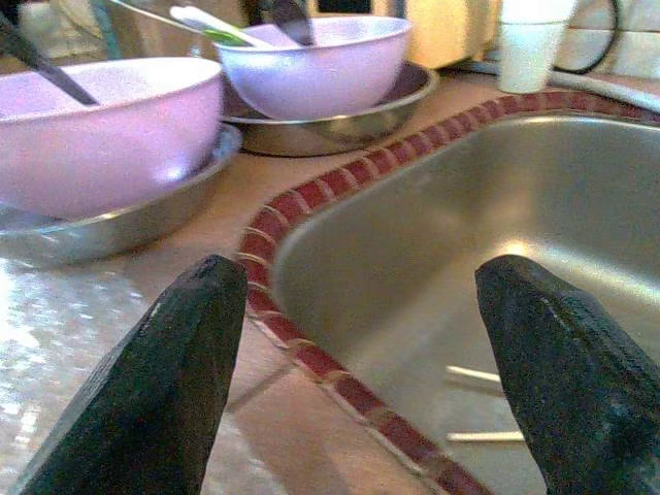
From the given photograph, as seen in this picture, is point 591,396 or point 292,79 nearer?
point 591,396

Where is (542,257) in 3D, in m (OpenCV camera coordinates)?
(0.194, 0.014, 0.372)

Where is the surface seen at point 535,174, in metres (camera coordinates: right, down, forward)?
(0.174, -0.056, 0.346)

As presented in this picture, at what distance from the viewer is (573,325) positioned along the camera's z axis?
0.223 feet

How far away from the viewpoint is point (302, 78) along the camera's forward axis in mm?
260

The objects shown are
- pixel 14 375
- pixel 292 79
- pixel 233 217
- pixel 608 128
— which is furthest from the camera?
pixel 608 128

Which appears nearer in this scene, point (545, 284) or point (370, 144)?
point (545, 284)

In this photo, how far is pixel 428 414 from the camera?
0.918 ft

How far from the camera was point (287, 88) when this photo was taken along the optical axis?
264mm

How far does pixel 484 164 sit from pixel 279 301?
23.4 centimetres

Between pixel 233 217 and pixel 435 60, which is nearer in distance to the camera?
pixel 233 217

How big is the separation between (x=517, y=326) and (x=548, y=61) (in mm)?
322

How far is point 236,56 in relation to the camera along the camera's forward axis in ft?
0.897

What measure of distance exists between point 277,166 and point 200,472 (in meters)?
0.209

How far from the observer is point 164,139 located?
178 millimetres

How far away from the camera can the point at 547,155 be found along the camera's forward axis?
1.107 ft

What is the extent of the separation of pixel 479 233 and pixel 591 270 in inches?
3.97

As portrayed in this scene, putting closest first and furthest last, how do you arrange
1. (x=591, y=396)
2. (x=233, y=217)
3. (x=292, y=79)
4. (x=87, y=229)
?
(x=591, y=396), (x=87, y=229), (x=233, y=217), (x=292, y=79)

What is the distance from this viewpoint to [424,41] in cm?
33.7

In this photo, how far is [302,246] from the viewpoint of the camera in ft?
0.729

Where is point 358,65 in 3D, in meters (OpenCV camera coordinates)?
(0.019, -0.112, 0.262)

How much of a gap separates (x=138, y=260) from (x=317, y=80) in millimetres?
153

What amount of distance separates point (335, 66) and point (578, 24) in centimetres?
25.5
